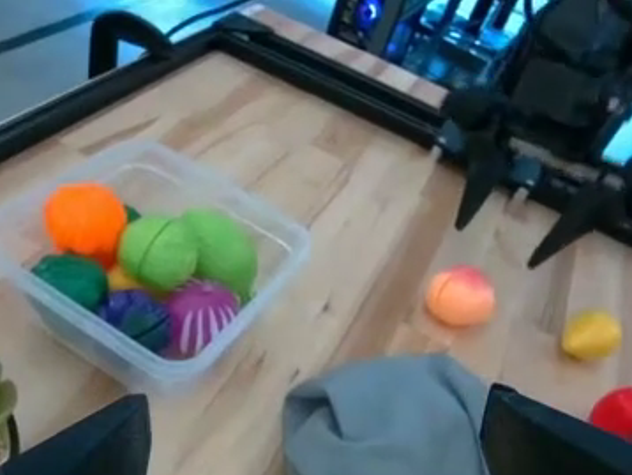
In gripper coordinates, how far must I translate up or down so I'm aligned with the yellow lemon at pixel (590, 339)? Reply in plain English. In gripper coordinates, the vertical correction needed to align with the yellow lemon at pixel (590, 339) is 0.123 metres down.
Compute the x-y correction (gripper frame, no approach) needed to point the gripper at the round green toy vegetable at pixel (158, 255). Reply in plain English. Aligning the claw with the round green toy vegetable at pixel (158, 255) in the end effector's frame takes 0.075 metres to the left and 0.032 metres down.
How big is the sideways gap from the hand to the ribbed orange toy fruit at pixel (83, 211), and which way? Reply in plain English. The lateral offset of the ribbed orange toy fruit at pixel (83, 211) from the gripper fingertips is 0.123 metres to the left.
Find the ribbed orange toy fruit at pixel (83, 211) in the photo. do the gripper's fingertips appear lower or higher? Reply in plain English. The gripper's fingertips are lower in the photo.
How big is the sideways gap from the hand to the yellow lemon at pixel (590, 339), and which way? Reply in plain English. The lateral offset of the yellow lemon at pixel (590, 339) from the gripper fingertips is 0.261 metres to the right.
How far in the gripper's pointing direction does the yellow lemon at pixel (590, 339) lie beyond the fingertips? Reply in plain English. In the pointing direction, the distance still to close between the jaws and the yellow lemon at pixel (590, 339) is 0.338 metres.
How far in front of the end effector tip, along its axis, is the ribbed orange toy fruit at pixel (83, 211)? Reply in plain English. Along where the gripper points, the separation between its tips and the ribbed orange toy fruit at pixel (83, 211) is 0.269 metres.
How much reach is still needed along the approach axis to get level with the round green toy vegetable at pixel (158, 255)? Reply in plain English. Measured along the approach axis, the fingertips are short of the round green toy vegetable at pixel (158, 255) by 0.256 metres.
